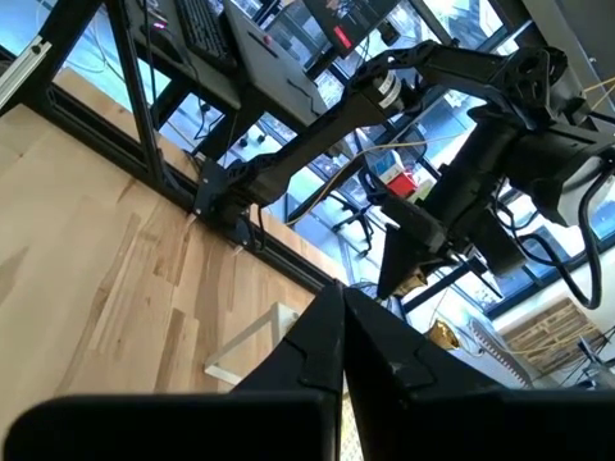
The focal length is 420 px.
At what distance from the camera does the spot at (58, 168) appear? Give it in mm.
Roughly 593 millimeters
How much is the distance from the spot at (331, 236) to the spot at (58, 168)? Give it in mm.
Roughly 3048 millimeters
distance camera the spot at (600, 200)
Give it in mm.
Roughly 345 millimeters
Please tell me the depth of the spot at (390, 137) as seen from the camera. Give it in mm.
Roughly 4090 millimeters
